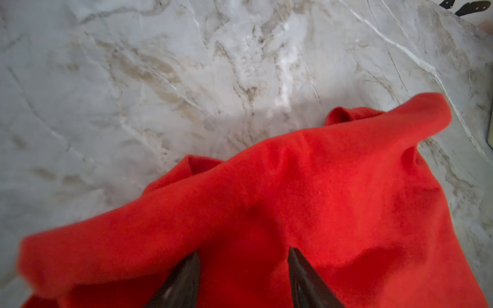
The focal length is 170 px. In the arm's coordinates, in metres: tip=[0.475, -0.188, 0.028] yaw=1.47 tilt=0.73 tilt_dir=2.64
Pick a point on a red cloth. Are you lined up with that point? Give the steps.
Red cloth: at (320, 199)
Where the gripper would land if lowered straight down: (233, 252)
Offset right in the image ≈ 0.053 m
Offset up in the image ≈ 0.031 m
Image right, in the arm's axes = (cos(yaw), sin(yaw)) = (cos(1.47), sin(1.47)) = (0.101, 0.995)
Image up, in the arm's axes = (-sin(yaw), cos(yaw)) = (-0.995, 0.101)
Move = offset right × image right + offset up × image up = 0.053 × (0.101, 0.995) + 0.031 × (-0.995, 0.101) = (-0.025, 0.056) m
New position = tip + move = (0.475, -0.188) + (-0.025, 0.056) = (0.450, -0.132) m
Distance to move = √((-0.025)² + 0.056²) = 0.061 m
Lined up (within 0.02 m)? 0.061 ≥ 0.02, so no
